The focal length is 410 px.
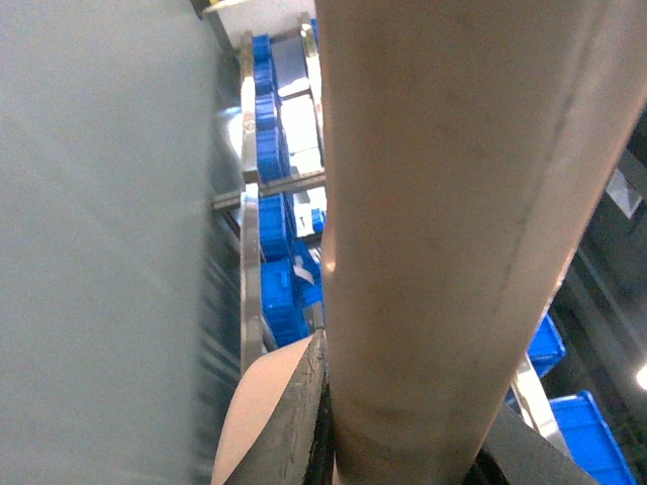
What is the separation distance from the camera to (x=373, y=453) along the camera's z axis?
67 millimetres

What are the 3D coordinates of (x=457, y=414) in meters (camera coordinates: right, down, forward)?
(0.018, 0.024, 0.060)

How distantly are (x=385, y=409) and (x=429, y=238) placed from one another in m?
0.03

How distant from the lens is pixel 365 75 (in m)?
0.04

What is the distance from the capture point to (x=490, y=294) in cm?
5.0

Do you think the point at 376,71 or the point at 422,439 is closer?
the point at 376,71

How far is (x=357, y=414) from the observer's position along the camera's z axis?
6.5 centimetres

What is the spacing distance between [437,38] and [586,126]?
18 mm

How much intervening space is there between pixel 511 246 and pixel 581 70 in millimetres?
19

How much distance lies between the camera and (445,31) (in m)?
0.04

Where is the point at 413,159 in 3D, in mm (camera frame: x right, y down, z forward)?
(9, -10, 45)

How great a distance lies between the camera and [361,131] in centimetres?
4.5

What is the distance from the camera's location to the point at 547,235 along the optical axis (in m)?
0.05

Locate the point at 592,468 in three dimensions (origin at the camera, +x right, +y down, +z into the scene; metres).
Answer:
(0.621, 0.524, 0.960)

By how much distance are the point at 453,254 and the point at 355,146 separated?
1.7 cm

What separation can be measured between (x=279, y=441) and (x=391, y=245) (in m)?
0.04

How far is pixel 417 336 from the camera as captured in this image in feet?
0.17

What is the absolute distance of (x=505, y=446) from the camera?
0.07m

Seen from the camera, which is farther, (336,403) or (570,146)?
(336,403)

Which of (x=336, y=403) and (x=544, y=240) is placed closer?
(x=544, y=240)
